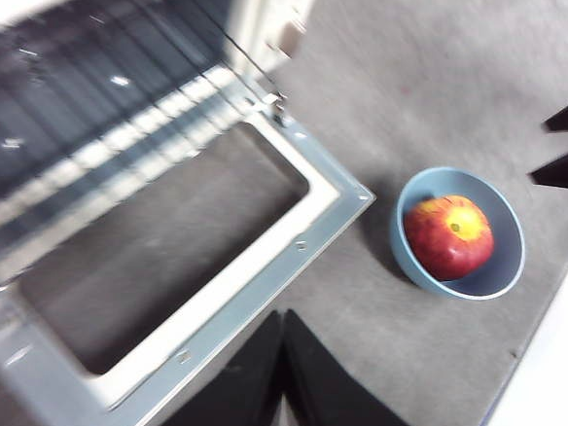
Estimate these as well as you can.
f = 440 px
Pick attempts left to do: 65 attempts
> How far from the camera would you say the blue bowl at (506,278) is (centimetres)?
Measured from the camera, the blue bowl at (506,278) is 38.0 centimetres away.
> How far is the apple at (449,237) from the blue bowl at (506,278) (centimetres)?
Taking depth into account, the apple at (449,237) and the blue bowl at (506,278) are 6.6 centimetres apart.
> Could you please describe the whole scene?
The photo looks down at a tilted angle on a grey surface, with a large metal-framed object with a rectangular opening on the left. On the right, a blue bowl holds a red and yellow fruit that looks like an apple. Dark, blurry shapes appear at the bottom and right edges, probably parts of the gripper.
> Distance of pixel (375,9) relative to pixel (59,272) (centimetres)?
The real-world distance between pixel (59,272) and pixel (375,9) is approximately 46.5 centimetres.
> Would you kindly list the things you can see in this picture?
I can see a red and yellow apple, a blue bowl, a metal-framed object with a rectangular opening, a grey surface and some dark shapes at the edges.
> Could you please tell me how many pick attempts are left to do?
There are 65 attempts left to do.
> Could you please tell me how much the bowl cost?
I'm sorry, but I can't tell the bowl's price from a photo.
